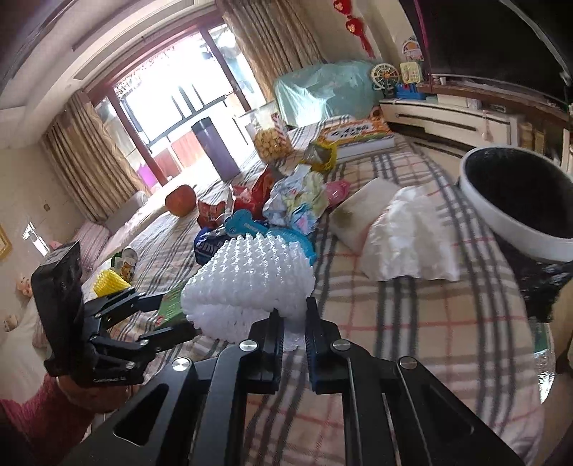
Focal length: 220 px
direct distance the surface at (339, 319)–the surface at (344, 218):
3.8 inches
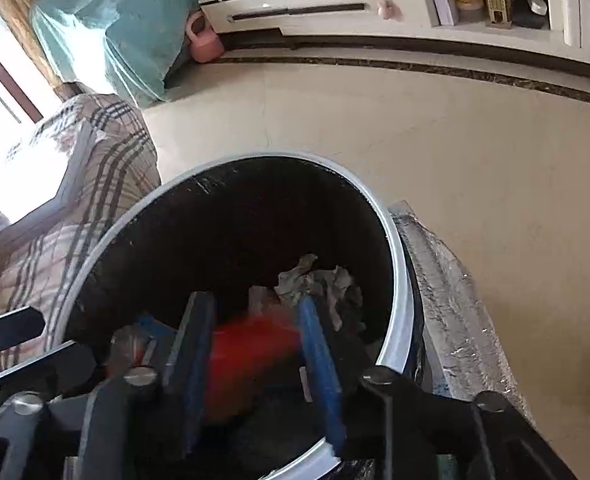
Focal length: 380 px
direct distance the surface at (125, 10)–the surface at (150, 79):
14.7 inches
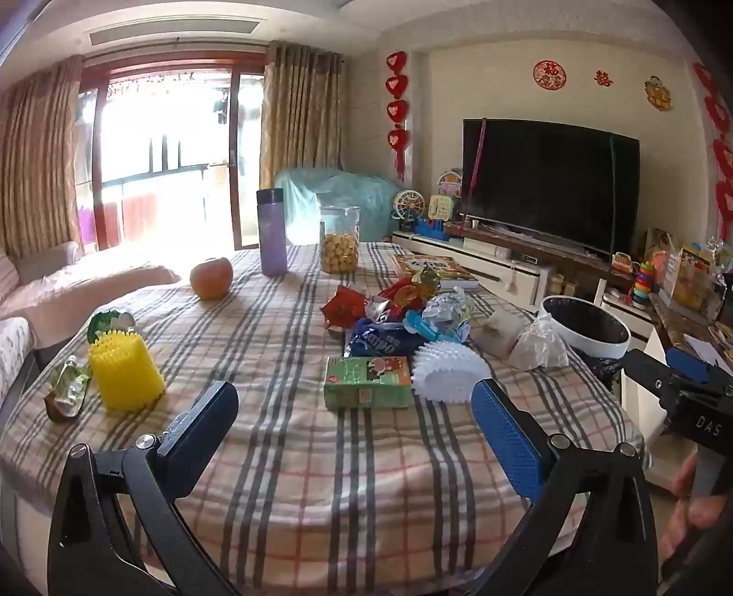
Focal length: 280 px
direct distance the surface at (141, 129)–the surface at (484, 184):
153.8 inches
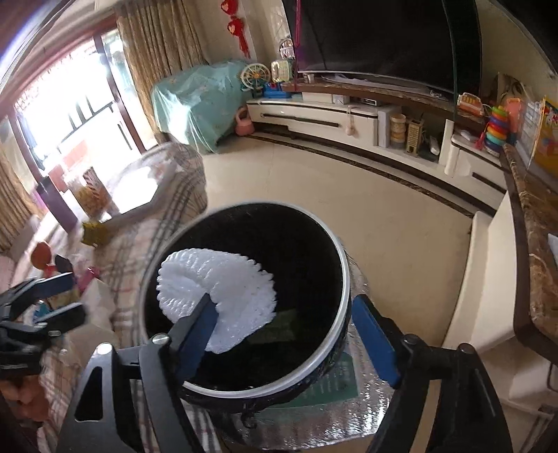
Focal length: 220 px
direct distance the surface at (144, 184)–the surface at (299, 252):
13.8 inches
